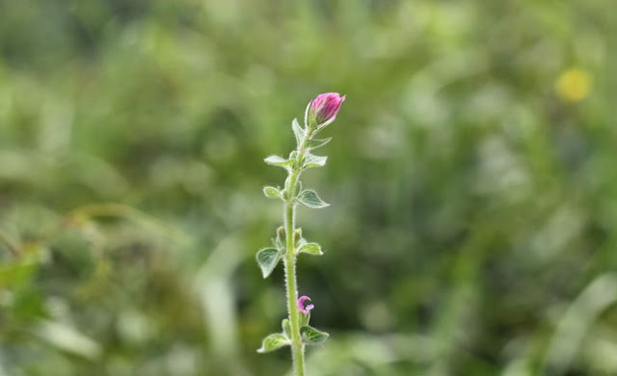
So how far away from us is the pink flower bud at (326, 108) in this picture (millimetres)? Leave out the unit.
469
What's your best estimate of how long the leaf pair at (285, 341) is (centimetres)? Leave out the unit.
2.7
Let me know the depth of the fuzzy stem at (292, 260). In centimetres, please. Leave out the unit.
47.9
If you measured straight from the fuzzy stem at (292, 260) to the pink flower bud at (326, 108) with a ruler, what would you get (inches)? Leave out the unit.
2.4
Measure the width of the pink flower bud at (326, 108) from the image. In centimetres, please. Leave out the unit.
1.1
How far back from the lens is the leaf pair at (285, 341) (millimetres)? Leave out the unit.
490
